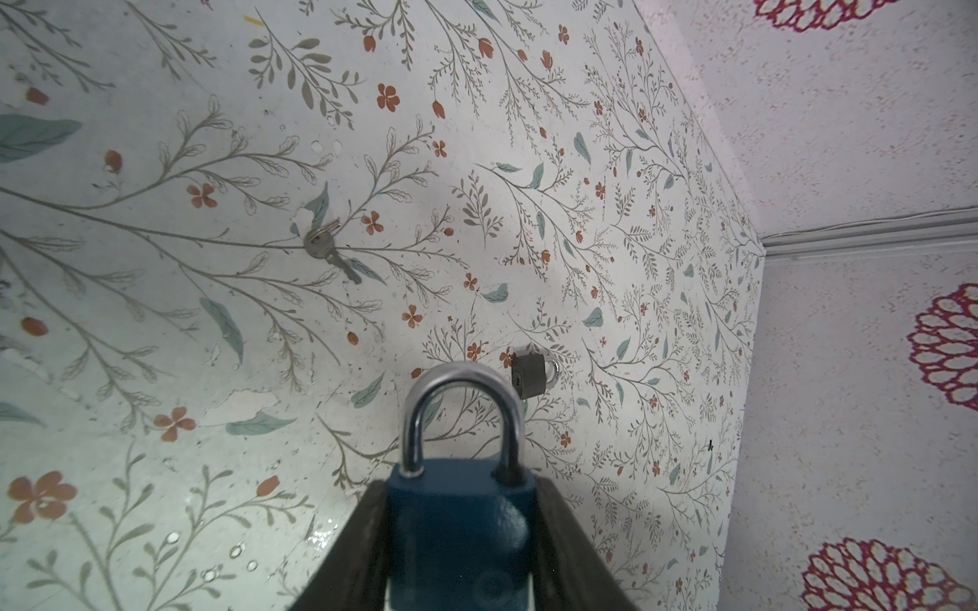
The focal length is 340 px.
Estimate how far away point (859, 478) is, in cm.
49.3
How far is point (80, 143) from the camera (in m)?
0.146
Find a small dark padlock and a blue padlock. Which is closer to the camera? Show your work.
Small dark padlock: at (532, 376), depth ~ 28.0 cm
Blue padlock: at (457, 534), depth ~ 8.0 cm
Compare the depths: 8.0 < 28.0
Closer to the camera: blue padlock
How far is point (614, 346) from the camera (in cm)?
36.9
